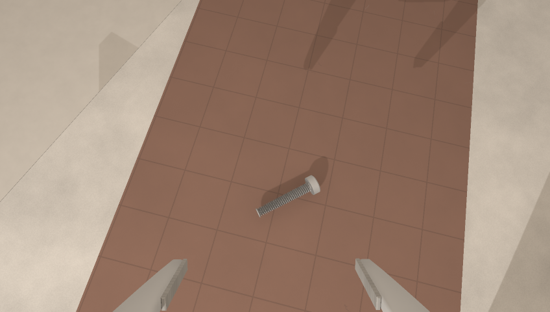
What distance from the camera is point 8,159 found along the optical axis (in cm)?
93.4

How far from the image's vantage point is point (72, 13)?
3.597 ft

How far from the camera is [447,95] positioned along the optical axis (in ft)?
0.916

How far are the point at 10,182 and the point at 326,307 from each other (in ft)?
3.590

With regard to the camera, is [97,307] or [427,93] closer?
[97,307]

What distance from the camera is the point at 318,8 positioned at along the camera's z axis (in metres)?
0.303

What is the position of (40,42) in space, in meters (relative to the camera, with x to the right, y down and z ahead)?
(-0.832, -0.402, 1.058)

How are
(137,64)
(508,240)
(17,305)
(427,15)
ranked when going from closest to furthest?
(17,305) → (508,240) → (137,64) → (427,15)

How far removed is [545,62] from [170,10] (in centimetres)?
114.4

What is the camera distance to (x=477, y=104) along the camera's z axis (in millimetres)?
278

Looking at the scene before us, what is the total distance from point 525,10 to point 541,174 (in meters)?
0.178

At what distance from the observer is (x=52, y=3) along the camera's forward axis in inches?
43.56

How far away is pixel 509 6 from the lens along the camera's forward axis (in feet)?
1.026

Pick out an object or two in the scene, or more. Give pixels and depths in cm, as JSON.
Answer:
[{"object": "bolt", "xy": [291, 195], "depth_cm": 23.6}]

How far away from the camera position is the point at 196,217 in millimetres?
240

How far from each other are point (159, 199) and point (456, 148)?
260mm

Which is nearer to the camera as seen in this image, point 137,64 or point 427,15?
point 137,64

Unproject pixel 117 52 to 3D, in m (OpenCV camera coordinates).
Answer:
(-0.557, -0.367, 1.056)
